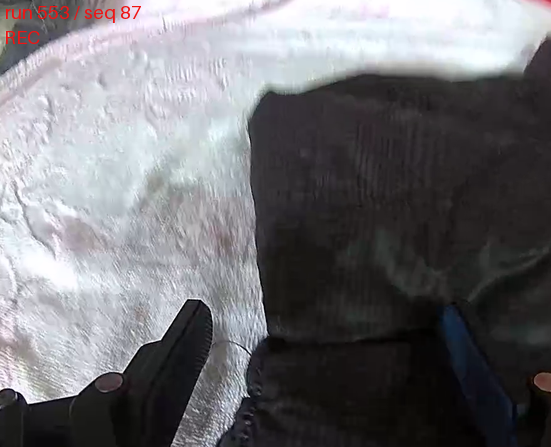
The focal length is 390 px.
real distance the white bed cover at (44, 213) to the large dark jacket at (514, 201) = 239 mm
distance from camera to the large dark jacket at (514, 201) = 141 mm
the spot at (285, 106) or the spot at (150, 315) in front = the spot at (150, 315)
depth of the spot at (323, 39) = 295 mm
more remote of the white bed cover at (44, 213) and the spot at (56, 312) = the white bed cover at (44, 213)
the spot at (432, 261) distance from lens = 130 mm
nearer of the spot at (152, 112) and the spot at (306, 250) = the spot at (306, 250)
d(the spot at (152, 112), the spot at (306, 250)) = 158 mm
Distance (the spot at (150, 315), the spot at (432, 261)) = 116 mm
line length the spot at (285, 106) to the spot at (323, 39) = 149 mm
